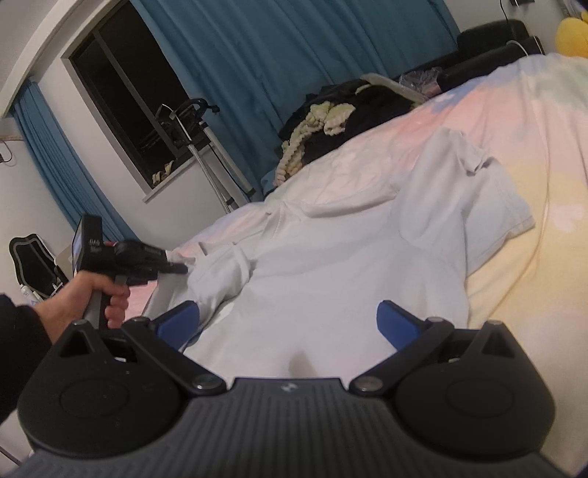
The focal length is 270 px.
Check which of the point at (353, 295) and the point at (468, 123) is farther from the camera.
[a] the point at (353, 295)
[b] the point at (468, 123)
=> b
How much is the distance from the point at (491, 161) to the point at (468, 123)?
[a] 8cm
[b] 39cm
[c] 13cm
[d] 23cm
=> c
Distance from the point at (317, 172) to the point at (509, 181)?
[a] 39cm
[b] 18cm
=> a
Compute the depth of the point at (491, 161) in camera coordinates.
[a] 23cm
[b] 37cm
=> a
Compute the depth of the point at (270, 52) in camera coordinates.
[a] 236cm
[b] 127cm
=> b
Say the depth of the point at (279, 117).
[a] 39cm
[b] 76cm
[c] 146cm
=> c
How far is the point at (509, 181) from where the picture was taken?
[a] 13cm
[b] 20cm
=> b
